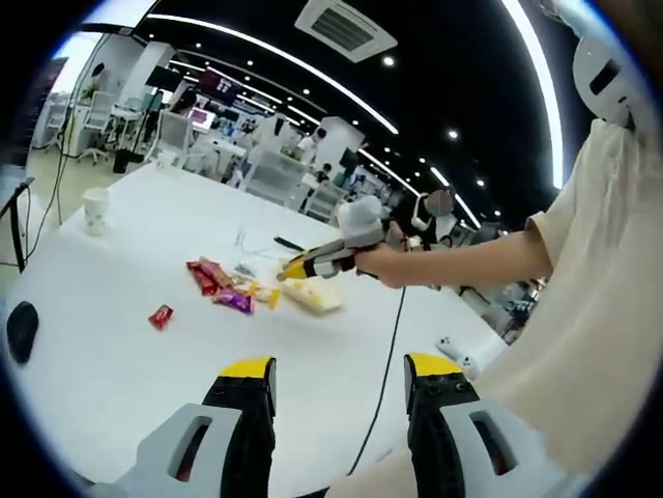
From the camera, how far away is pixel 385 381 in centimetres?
41.0

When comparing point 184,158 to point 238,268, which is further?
point 184,158

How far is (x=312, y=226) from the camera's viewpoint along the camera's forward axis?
1.134m

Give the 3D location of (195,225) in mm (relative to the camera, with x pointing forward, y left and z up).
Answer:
(527, 398, 78)

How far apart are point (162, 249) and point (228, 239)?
21.9 cm

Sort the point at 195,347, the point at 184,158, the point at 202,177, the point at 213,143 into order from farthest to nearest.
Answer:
the point at 213,143 → the point at 184,158 → the point at 202,177 → the point at 195,347

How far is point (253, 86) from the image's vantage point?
171.47 inches

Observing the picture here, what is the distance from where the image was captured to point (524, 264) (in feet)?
0.816

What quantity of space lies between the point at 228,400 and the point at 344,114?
6020mm

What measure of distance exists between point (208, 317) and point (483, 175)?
5315 mm

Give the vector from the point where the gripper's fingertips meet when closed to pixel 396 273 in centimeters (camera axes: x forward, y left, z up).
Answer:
(22.0, -9.9, 1.9)

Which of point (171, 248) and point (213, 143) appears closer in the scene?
point (171, 248)

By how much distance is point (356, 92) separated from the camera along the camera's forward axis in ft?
11.127

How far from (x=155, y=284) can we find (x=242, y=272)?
210mm

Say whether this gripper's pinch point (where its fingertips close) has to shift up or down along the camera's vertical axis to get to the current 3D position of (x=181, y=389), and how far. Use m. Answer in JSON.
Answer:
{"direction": "down", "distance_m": 0.123}

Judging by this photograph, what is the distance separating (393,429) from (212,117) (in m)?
3.144

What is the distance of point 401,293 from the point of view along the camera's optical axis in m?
0.956

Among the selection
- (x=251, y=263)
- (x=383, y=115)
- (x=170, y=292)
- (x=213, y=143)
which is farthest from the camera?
(x=383, y=115)

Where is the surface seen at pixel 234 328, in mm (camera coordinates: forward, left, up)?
(336, 176, -129)

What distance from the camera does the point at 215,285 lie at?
376mm

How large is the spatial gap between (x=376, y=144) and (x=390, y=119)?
1.326 m

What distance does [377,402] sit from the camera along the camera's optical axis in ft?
1.128

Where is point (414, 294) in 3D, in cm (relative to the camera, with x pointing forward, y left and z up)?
(106.1, -40.1, -20.7)

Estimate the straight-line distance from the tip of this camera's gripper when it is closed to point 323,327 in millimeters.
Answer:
374

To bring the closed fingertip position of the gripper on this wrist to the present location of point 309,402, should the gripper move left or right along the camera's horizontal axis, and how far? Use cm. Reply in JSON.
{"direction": "left", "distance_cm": 3.9}

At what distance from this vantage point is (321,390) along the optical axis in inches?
12.48

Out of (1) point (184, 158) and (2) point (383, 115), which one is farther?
(2) point (383, 115)
